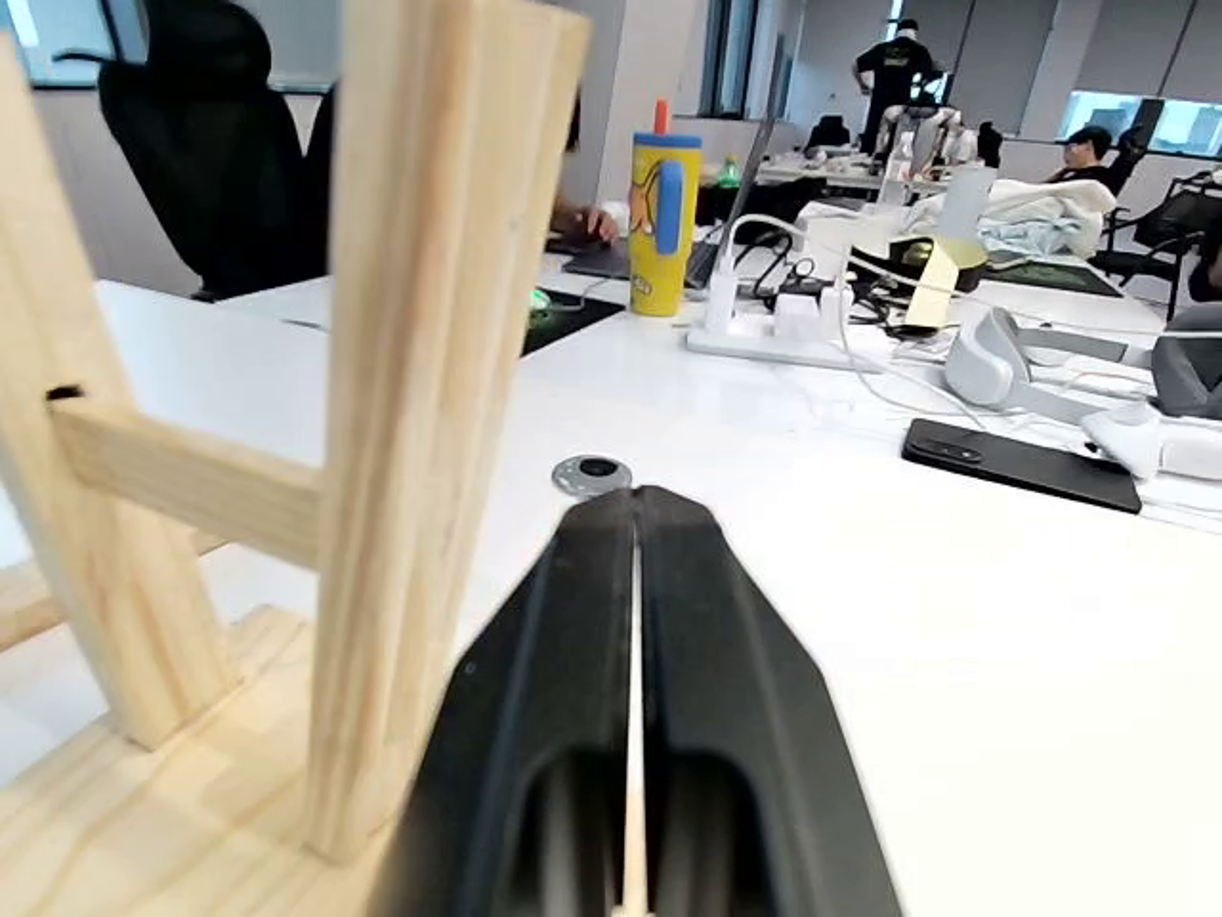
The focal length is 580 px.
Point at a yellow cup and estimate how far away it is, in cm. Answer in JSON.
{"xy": [663, 191], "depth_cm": 66.3}
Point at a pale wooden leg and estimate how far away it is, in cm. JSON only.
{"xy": [117, 562], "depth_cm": 16.2}
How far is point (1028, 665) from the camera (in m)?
0.256
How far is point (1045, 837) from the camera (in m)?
0.195
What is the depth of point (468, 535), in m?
0.126
